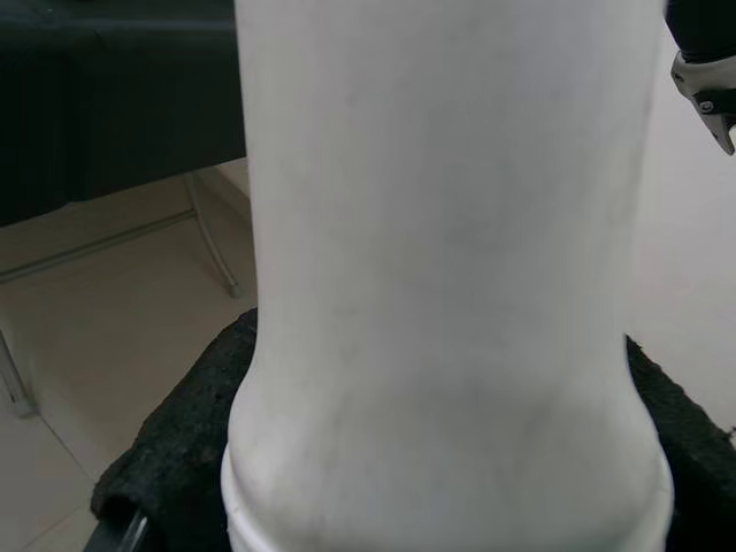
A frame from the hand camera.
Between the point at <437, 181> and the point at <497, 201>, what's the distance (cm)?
approximately 0.9 centimetres
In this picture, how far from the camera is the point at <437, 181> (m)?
approximately 0.064 metres
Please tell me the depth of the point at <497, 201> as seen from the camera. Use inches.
approximately 2.6 inches
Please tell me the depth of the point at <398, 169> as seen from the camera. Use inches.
approximately 2.6 inches
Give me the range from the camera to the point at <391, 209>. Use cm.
approximately 6.7 centimetres
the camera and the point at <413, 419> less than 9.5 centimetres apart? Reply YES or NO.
YES
